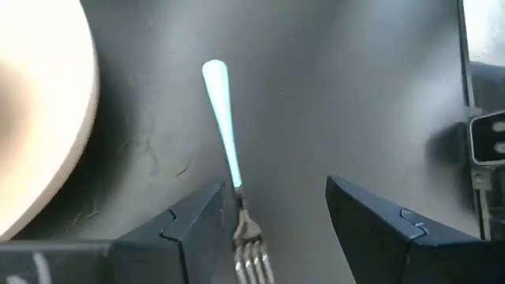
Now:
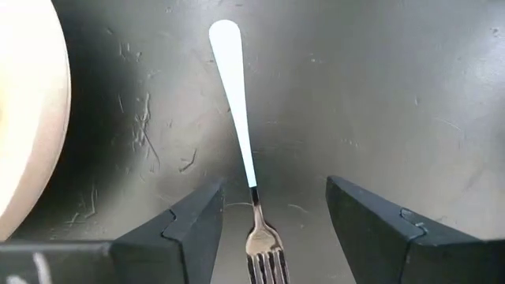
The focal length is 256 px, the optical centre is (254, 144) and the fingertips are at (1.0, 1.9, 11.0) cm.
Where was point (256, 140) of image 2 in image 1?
[240, 149]
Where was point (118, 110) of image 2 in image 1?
[125, 123]
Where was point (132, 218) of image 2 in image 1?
[131, 218]
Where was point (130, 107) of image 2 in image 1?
[135, 122]
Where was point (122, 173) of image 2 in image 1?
[124, 177]
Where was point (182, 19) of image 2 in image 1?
[178, 59]
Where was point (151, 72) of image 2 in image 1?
[154, 96]
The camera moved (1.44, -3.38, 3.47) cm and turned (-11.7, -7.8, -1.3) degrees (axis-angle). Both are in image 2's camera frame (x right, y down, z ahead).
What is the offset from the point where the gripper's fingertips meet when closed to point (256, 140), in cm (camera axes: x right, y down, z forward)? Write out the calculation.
Match in image 1: (240, 149)
Lens distortion: small
Corrected for the turn = (240, 149) rotated by (11.7, 7.8, 1.3) degrees = (276, 96)
Parallax in y = 96 - 140 = -44 px
Pixels from centre = 96 - 144 = -48 px
Depth = (focal length · move down - pixels from centre · move ahead) / parallax = (256 · (-3.38) - (-48) · 3.47) / (-44) = (-865.28 - (-166.56)) / (-44) = -698.72 / (-44) = 15.9 cm
Right of the camera = (x - centre x) · depth / focal length = (256 - 254) · 15.9 / 256 = 0.1 cm
Down from the camera = (y - centre y) · depth / focal length = (140 - 144) · 15.9 / 256 = -0.2 cm
From the fingertips = (right, down, depth) - fingertips = (0.1, -0.2, 15.9) - (1.0, 1.9, 11.0) = (-0.9, -2.1, 4.9) cm
Is that point where the fingertips would close? no
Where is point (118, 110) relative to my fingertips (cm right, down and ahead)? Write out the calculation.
Match in image 1: (125, 123)
Lens distortion: small
Corrected for the turn = (125, 123) rotated by (11.7, 7.8, 1.3) degrees = (163, 69)
Parallax in x = 163 - 118 = 45 px
Pixels from centre = 163 - 254 = -91 px
Depth = (focal length · move right - pixels from centre · move ahead) / parallax = (256 · 1.44 - (-91) · 3.47) / 45 = (368.64 - (-315.77)) / 45 = 684.41 / 45 = 15.2 cm
Right of the camera = (x - centre x) · depth / focal length = (118 - 254) · 15.2 / 256 = -8.1 cm
Down from the camera = (y - centre y) · depth / focal length = (110 - 144) · 15.2 / 256 = -2.0 cm
From the fingertips = (right, down, depth) - fingertips = (-8.1, -2.0, 15.2) - (1.0, 1.9, 11.0) = (-9.1, -3.9, 4.2) cm
Is that point where the fingertips would close? no
